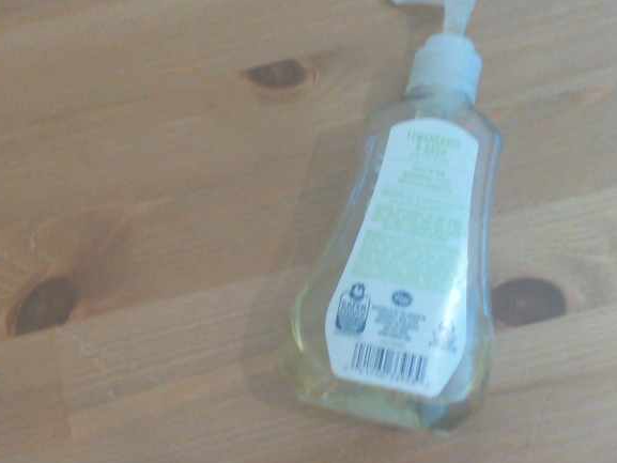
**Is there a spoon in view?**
No, there is no spoon in view.

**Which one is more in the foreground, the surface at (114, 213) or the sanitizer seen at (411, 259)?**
the sanitizer seen at (411, 259)

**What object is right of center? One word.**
Bottle

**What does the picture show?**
A clear pump bottle with a white and green label and a little yellowish liquid lies on a knotty wooden surface.

